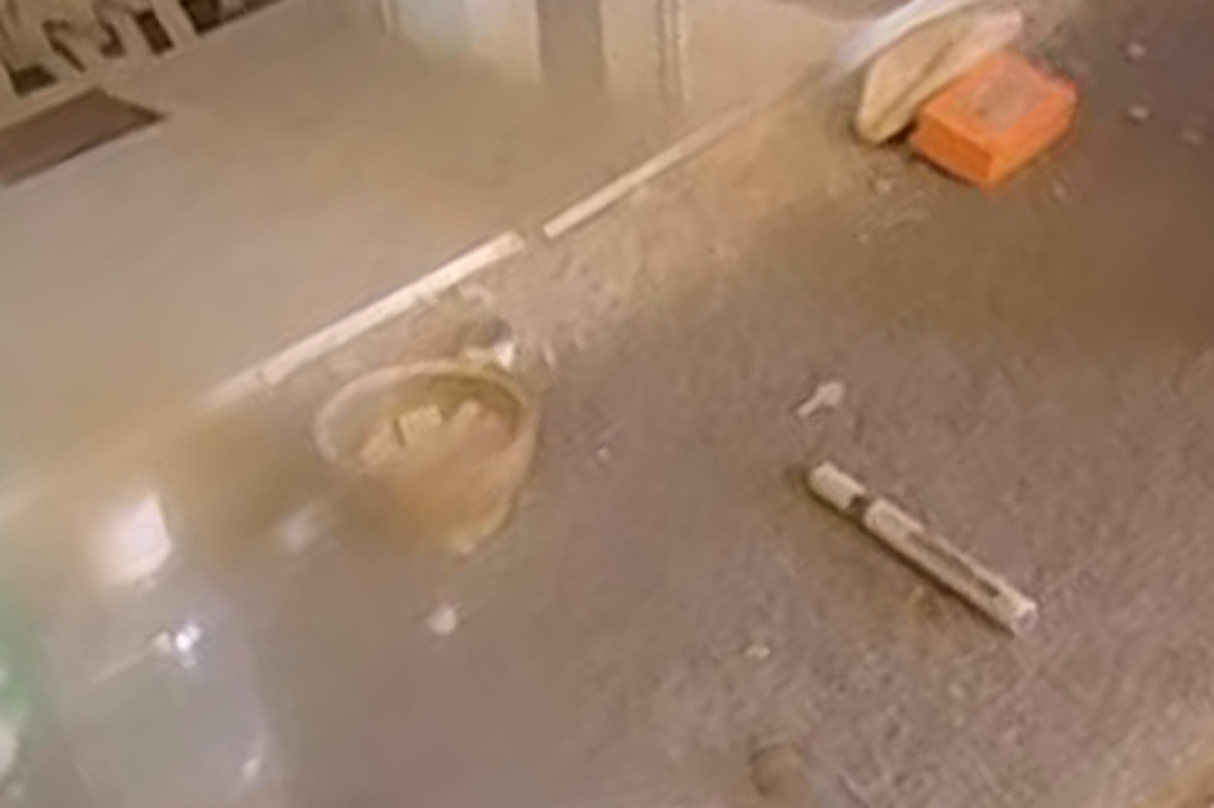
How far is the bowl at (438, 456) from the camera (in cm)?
95.0
